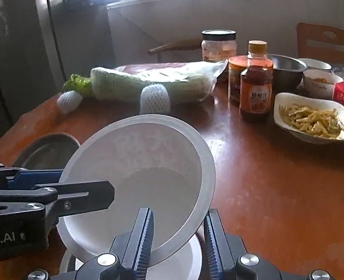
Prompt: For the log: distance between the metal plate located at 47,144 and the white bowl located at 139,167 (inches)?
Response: 9.0 inches.

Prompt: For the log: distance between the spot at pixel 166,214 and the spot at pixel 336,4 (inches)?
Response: 63.0 inches.

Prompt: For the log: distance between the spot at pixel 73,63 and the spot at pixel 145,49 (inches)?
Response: 21.1 inches.

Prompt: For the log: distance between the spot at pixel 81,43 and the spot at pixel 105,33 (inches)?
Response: 11.3 inches.

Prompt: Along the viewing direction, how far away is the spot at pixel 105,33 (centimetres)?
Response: 135.6 centimetres.

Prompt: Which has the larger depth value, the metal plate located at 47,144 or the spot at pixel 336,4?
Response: The spot at pixel 336,4.

